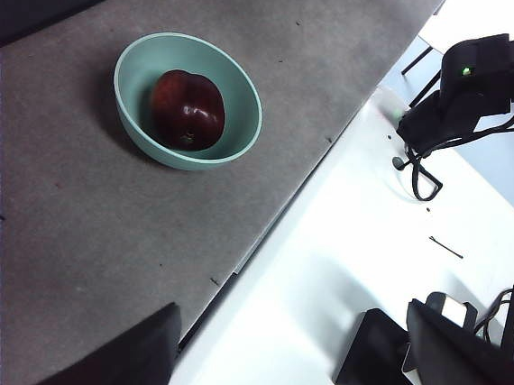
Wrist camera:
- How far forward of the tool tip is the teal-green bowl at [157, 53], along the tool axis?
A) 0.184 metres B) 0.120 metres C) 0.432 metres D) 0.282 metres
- D
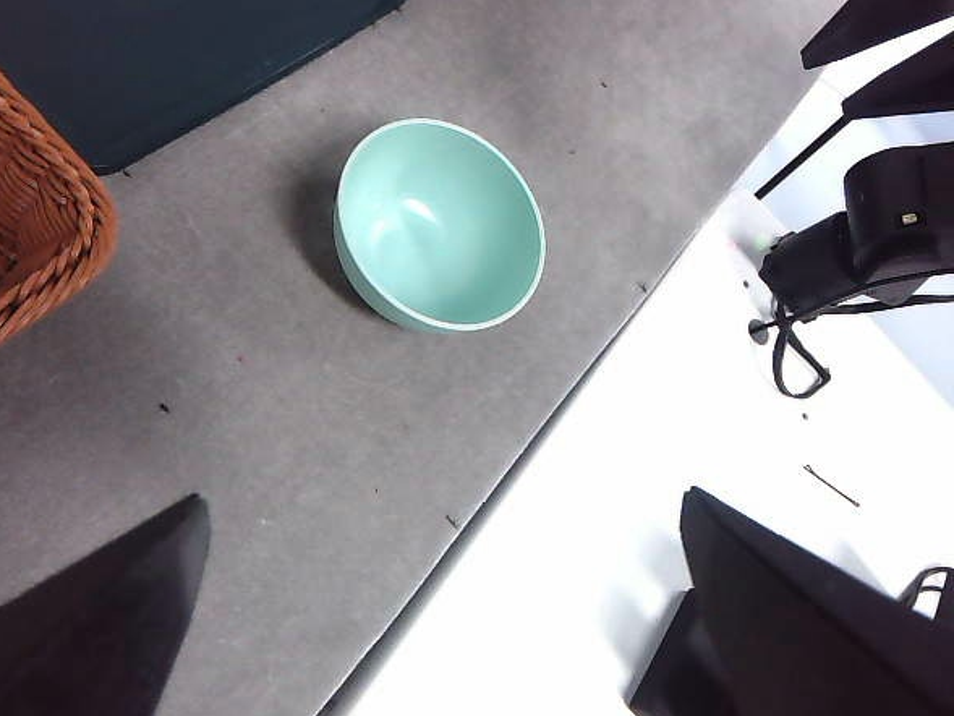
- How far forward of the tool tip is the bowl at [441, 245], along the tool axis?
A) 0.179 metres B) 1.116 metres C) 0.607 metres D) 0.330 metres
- D
